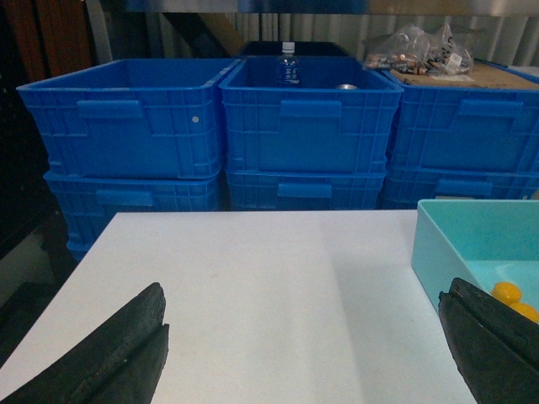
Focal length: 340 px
<question>Is the blue box at 442,244 at a distance of less than 0.2m from the tips of the gripper fingers?
A) No B) Yes</question>
<answer>A)</answer>
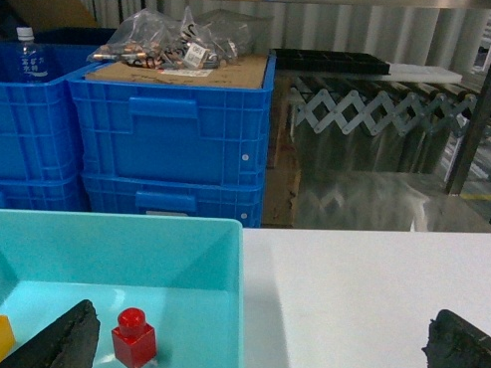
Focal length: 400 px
<question>Is the red block at a distance of less than 0.19m from the tips of the gripper fingers?
A) Yes B) No</question>
<answer>B)</answer>
